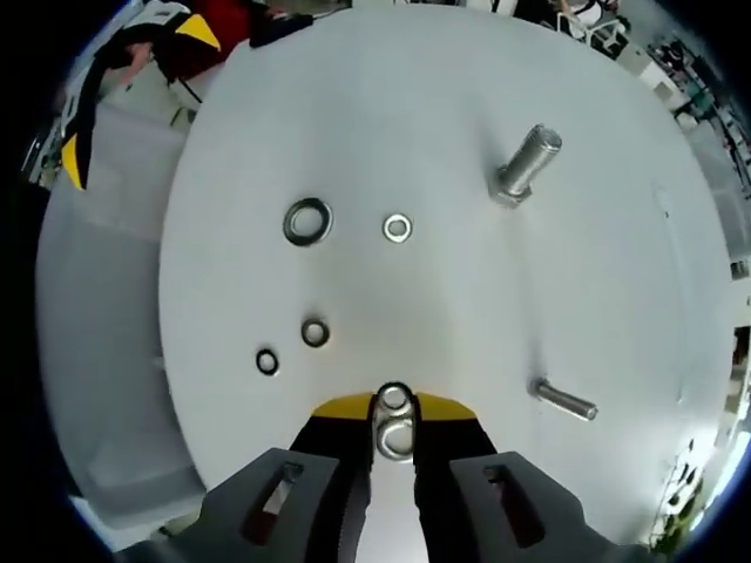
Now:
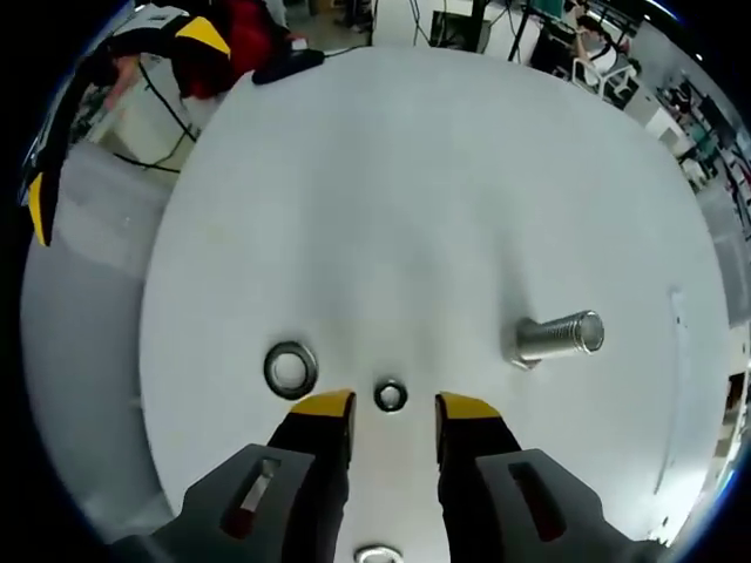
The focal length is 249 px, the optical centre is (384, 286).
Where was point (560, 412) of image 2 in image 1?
[559, 255]
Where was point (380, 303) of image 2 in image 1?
[381, 161]
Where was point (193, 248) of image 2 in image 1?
[215, 162]
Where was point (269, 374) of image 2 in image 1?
[287, 229]
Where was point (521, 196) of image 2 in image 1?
[490, 95]
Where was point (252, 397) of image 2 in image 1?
[272, 255]
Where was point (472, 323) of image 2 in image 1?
[459, 171]
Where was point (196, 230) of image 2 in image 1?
[217, 150]
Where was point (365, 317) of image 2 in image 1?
[370, 172]
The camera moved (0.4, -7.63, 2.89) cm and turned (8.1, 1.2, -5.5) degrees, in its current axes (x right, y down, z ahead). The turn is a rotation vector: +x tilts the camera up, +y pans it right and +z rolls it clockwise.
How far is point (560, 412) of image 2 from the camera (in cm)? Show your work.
Match in image 1: (559, 255)
Lens distortion: too large to triangulate
Depth: about 12.4 cm
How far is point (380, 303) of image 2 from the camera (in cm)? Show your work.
Match in image 1: (381, 161)
Lens distortion: too large to triangulate
Depth: about 14.7 cm
